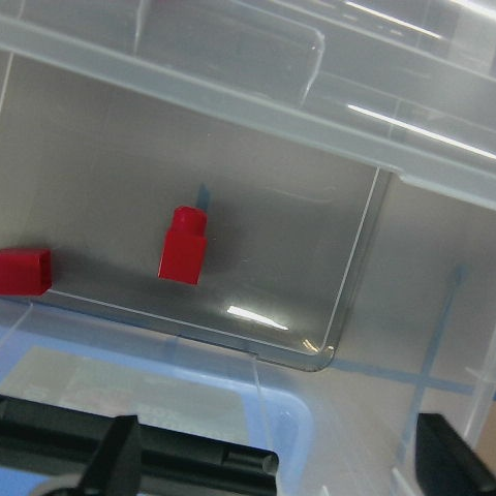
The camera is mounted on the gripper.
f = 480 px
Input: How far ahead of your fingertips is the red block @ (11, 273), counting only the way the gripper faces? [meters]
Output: 0.189 m in the pointing direction.
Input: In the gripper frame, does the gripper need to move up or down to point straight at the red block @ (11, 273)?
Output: Move the gripper up.
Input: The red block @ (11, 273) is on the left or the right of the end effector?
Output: Going by the photo, left.
